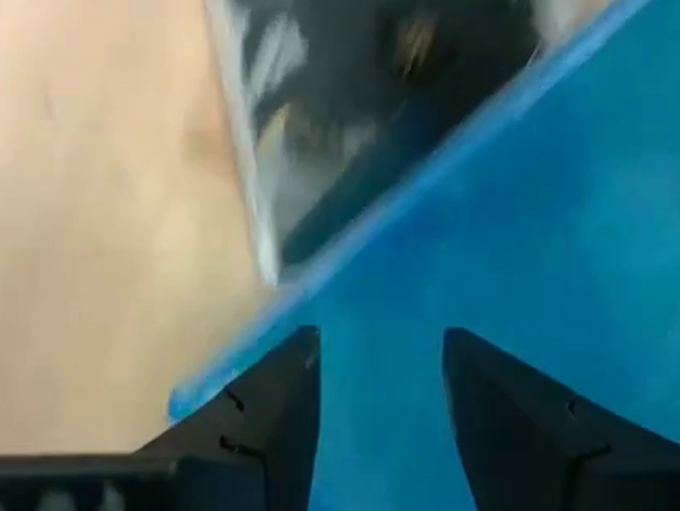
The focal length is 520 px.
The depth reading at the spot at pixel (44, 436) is 12.6 cm.
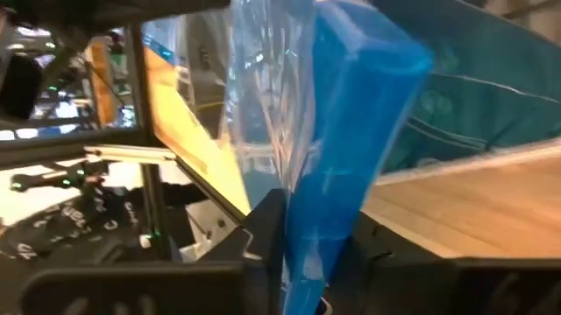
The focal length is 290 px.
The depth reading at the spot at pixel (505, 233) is 9.8 cm.
